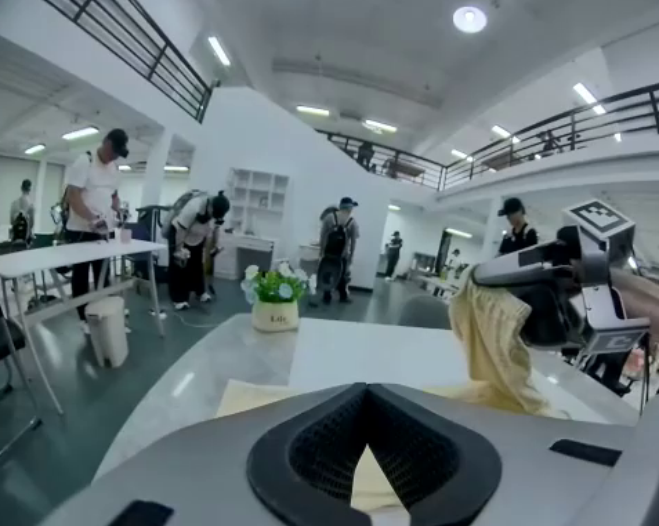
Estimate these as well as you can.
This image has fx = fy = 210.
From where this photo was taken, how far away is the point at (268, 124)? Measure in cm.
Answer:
It's 359 cm away.
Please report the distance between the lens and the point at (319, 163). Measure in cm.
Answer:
I'd say 375 cm.
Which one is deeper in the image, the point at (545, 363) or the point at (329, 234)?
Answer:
The point at (329, 234), it's more distant.
